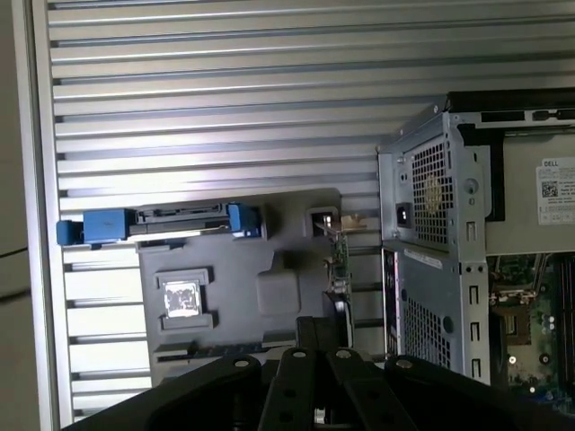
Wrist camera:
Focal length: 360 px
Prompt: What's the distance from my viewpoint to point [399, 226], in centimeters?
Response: 35.2 cm

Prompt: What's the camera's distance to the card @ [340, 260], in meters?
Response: 0.312 m

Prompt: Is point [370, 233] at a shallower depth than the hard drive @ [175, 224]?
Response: No

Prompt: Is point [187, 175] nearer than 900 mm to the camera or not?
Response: Yes

